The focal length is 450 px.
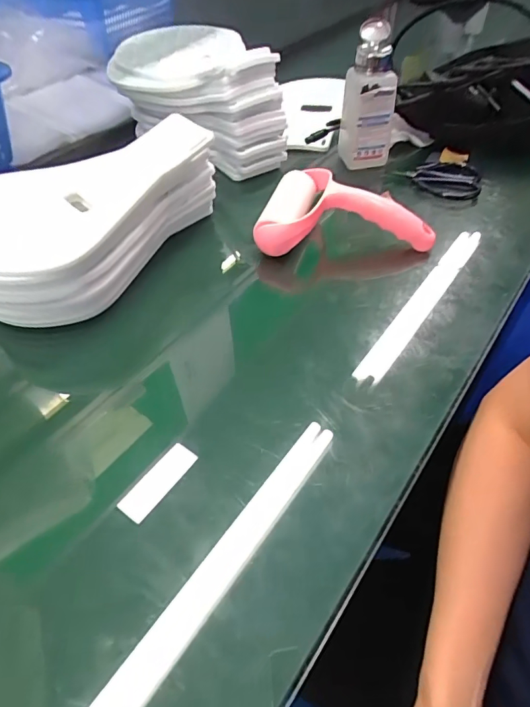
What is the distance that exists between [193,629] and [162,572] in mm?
406

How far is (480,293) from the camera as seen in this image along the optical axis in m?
0.419

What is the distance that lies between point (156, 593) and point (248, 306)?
0.863 metres

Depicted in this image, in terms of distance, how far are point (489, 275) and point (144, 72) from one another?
1.629 ft

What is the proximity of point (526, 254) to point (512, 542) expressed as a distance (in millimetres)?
281

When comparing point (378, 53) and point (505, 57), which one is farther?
point (505, 57)

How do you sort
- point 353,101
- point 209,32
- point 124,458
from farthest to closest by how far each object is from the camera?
point 124,458
point 209,32
point 353,101

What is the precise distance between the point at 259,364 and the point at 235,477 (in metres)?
0.365

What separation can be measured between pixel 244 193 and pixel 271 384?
772 mm

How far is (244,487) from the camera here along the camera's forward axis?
1.356 meters

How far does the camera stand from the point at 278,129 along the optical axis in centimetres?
54.2

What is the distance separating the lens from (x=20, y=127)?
0.769m

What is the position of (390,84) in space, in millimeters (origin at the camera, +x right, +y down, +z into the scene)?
(142, -304, 505)

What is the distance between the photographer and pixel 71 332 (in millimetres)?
427

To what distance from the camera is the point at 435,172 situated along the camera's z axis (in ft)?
1.813

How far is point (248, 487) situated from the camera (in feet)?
4.453

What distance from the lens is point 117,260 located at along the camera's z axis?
1.350 feet

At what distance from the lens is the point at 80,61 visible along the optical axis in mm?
886

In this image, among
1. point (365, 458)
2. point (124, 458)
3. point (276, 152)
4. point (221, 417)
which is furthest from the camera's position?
point (221, 417)

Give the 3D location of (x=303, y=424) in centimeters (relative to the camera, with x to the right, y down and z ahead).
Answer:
(11.9, 21.8, 137.1)

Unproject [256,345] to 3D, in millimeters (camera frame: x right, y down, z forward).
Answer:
(-24, -22, 1198)

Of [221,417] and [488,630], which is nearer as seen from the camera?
[488,630]
